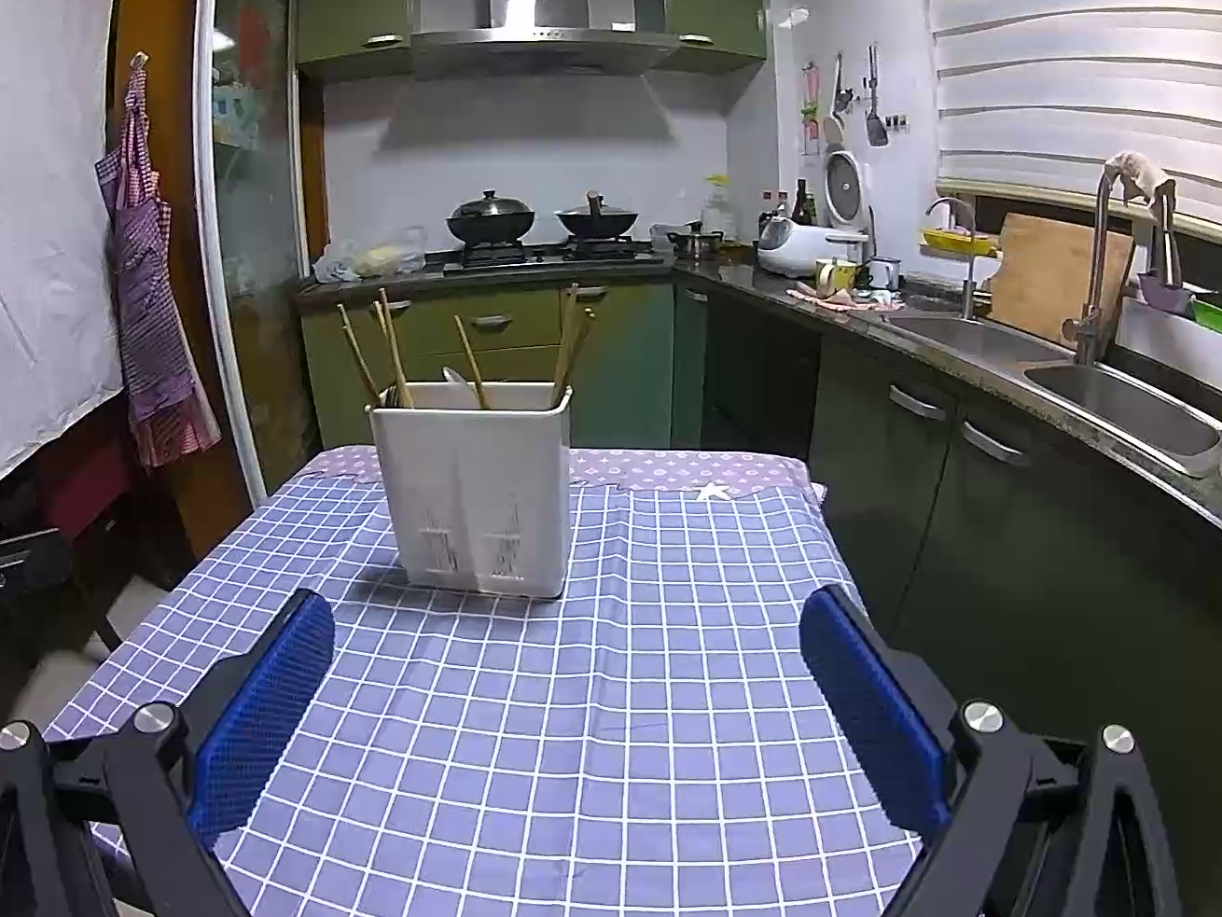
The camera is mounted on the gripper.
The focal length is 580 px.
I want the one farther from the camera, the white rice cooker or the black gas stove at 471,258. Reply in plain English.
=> Of the white rice cooker and the black gas stove at 471,258, the one sitting further away is the black gas stove.
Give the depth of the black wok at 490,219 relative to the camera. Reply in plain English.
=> In this image, the depth of the black wok at 490,219 is roughly 190.0 centimeters.
